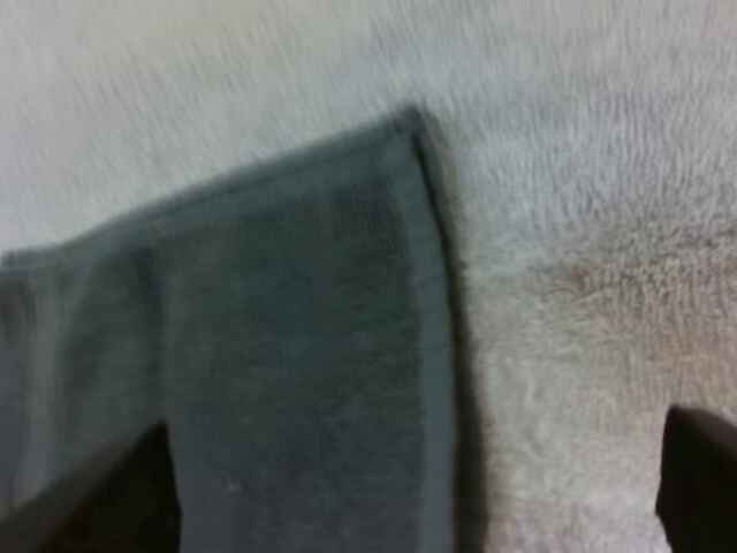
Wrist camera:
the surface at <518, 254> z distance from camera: 21 cm
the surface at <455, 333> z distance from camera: 22 cm
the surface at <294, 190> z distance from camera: 27 cm
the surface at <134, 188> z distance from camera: 32 cm
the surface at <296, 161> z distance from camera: 27 cm
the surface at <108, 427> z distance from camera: 33 cm
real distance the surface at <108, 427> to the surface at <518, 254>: 22 cm
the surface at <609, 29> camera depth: 20 cm
